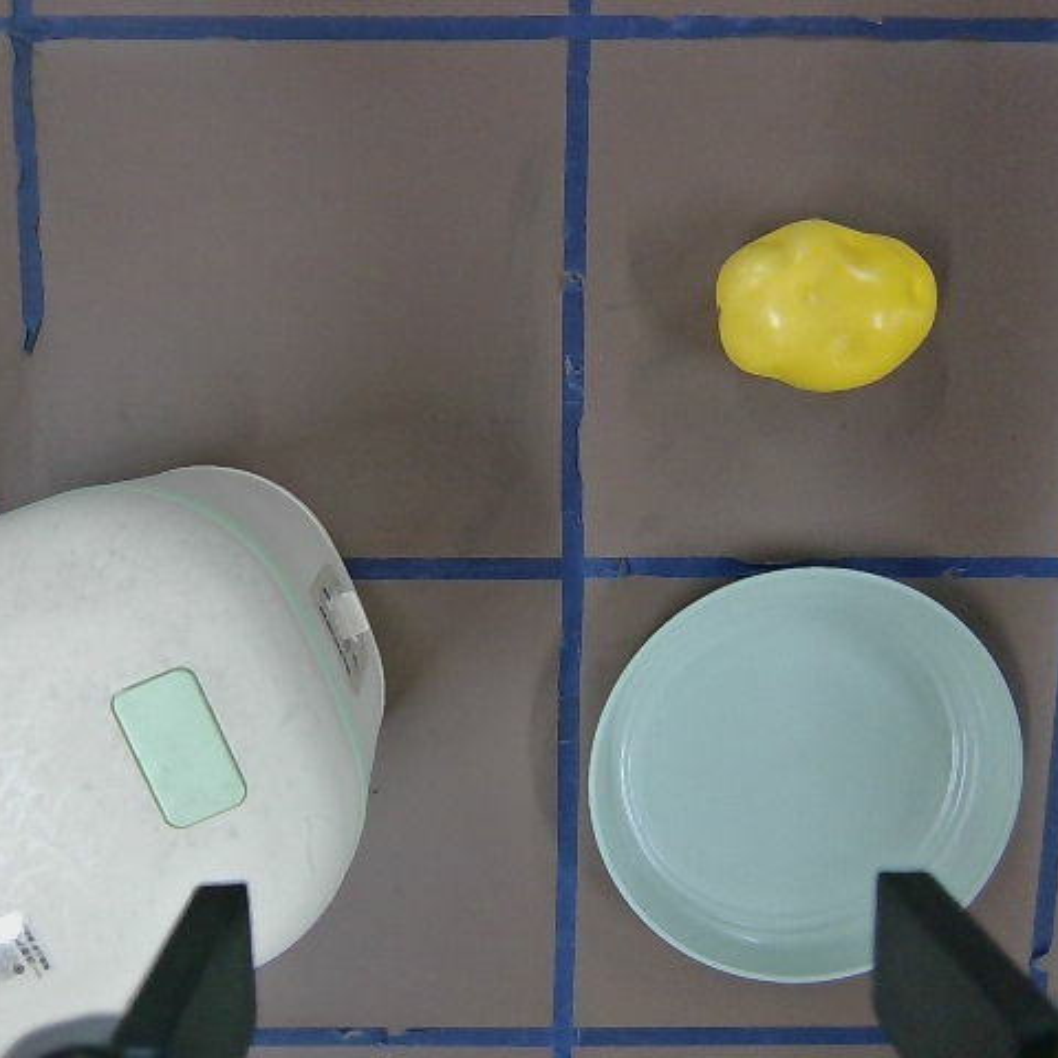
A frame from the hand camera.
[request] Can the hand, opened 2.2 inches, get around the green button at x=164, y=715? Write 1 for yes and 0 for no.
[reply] 1
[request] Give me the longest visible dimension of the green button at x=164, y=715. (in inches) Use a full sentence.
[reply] The span of the green button at x=164, y=715 along its longest direction is 1.8 inches.
